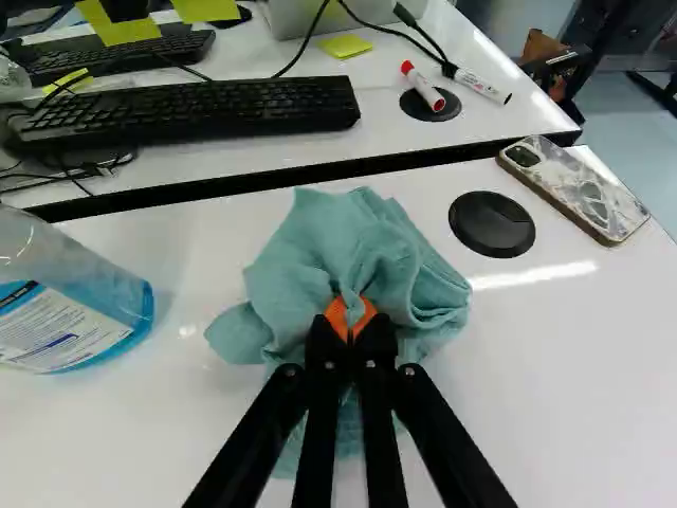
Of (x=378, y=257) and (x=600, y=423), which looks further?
(x=600, y=423)

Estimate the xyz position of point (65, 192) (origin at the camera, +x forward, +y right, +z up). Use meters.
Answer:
(0.290, -0.337, 0.084)

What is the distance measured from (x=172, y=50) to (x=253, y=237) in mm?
432

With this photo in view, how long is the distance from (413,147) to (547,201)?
169 mm

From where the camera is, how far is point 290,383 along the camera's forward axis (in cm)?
11.8

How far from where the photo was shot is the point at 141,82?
0.408m

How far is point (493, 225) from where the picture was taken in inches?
10.56

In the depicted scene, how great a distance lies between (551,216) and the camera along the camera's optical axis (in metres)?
0.276

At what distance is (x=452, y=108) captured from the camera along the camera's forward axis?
0.363m

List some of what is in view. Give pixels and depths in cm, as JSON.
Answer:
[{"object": "keyboard", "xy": [190, 111], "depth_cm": 31.5}, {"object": "spray bottle", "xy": [63, 302], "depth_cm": 14.7}, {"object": "black round cap", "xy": [492, 224], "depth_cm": 26.9}, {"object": "phone", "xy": [578, 188], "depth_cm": 28.2}, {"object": "green towel", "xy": [308, 249], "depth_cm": 16.0}]

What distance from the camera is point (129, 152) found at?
0.314 metres

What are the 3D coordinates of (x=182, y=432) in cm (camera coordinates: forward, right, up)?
(18.2, -12.2, -12.4)

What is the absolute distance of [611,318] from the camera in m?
0.220

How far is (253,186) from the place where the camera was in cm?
30.8

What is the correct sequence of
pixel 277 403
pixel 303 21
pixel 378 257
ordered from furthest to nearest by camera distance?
1. pixel 303 21
2. pixel 378 257
3. pixel 277 403

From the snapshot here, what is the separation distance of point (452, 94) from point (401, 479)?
463mm

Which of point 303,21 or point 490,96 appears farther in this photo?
point 303,21

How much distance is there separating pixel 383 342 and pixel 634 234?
12.93 inches
